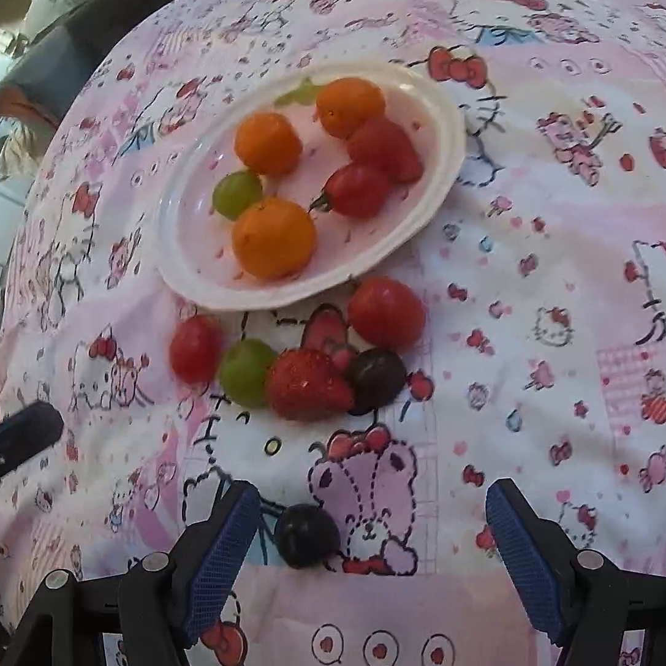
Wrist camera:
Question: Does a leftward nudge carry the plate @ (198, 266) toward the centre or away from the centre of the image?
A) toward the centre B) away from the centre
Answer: B) away from the centre

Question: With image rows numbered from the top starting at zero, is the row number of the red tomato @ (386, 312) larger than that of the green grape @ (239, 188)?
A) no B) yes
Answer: B) yes

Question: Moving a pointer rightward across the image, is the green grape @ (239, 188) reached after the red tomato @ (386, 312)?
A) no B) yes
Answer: A) no

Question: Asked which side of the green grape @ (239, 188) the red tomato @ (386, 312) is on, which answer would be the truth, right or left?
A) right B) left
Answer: A) right

